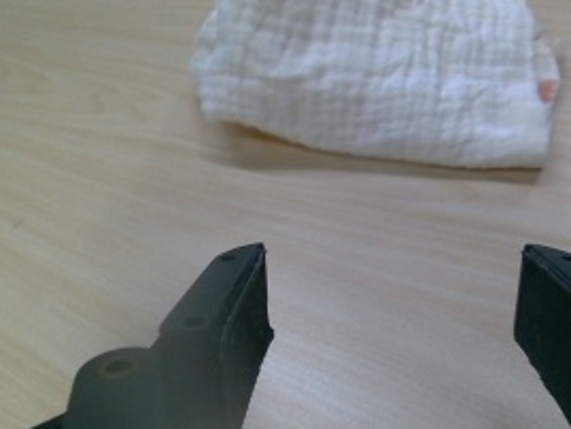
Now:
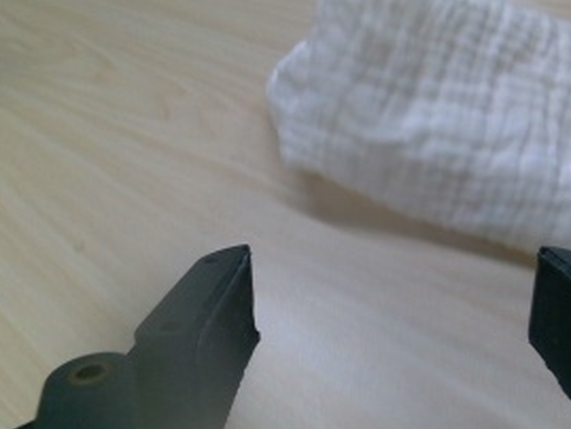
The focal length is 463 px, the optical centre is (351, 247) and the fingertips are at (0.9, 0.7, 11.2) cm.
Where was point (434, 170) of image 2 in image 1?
[333, 98]
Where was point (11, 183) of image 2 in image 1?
out of view
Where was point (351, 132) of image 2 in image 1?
[258, 73]
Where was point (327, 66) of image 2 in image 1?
[231, 19]
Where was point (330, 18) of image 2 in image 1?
out of view
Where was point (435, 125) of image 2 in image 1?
[330, 60]
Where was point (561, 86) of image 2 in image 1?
[437, 25]
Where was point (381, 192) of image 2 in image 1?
[292, 126]
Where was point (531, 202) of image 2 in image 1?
[419, 114]
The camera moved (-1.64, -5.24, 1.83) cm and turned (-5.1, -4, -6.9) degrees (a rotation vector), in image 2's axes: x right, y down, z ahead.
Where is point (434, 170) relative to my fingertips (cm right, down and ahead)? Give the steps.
Match in image 1: (333, 98)
Lens distortion: small
Corrected for the turn = (333, 98) rotated by (5.1, 4, 6.9) degrees = (386, 52)
Shift in y = 52 - 170 = -118 px
Pixels from centre = 52 - 247 = -195 px
Depth = (focal length × move down - pixels from centre × move ahead) / shift = (463 × (-5.24) - (-195) × 1.83) / (-118) = (-2426.12 - (-356.85)) / (-118) = -2069.27 / (-118) = 17.5 cm
Right of the camera = (x - centre x) × depth / focal length = (434 - 351) × 17.5 / 463 = 3.1 cm
Down from the camera = (y - centre y) × depth / focal length = (170 - 247) × 17.5 / 463 = -2.9 cm
Offset = (right, down, depth) - fingertips = (3.1, -2.9, 17.5) - (0.9, 0.7, 11.2) = (2.2, -3.6, 6.3) cm
Would closing now pinch that exact spot? no
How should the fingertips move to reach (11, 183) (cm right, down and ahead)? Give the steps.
Match in image 1: out of view, so can't triangulate
Depth by eye ≈ 26.1 cm
Right of the camera ≈ -19.4 cm
Down from the camera ≈ -3.7 cm
Offset = (right, down, depth) - fingertips = (-19.4, -3.7, 26.1) - (0.9, 0.7, 11.2) = (-20.3, -4.4, 14.9) cm
Would closing now pinch that exact spot? no
